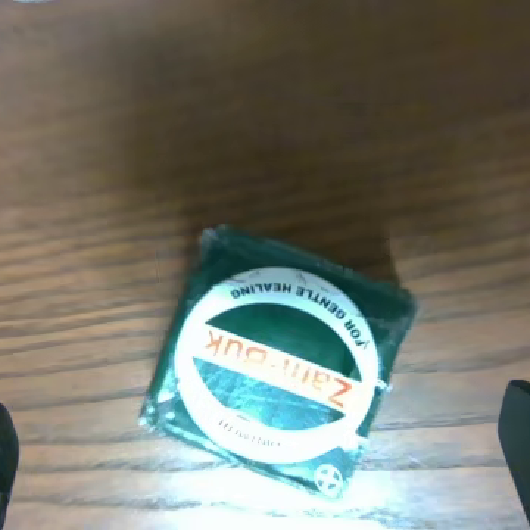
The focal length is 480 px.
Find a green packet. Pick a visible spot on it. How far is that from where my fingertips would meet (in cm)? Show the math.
Where the fingertips would meet: pixel (243, 438), depth ≈ 9.5 cm
Green packet: pixel (270, 384), depth ≈ 13.1 cm
Forward = object depth − fingertip depth = 13.1 − 9.5 = 3.6 cm
Right of the fingertips ≈ 0.7 cm
Down from the fingertips ≈ -0.1 cm
Total distance = √(forward² + right² + down²) = √(3.6² + 0.7² + (-0.1)²) = 3.7 cm
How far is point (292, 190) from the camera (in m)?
0.155
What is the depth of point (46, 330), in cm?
16.5
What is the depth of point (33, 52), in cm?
16.1
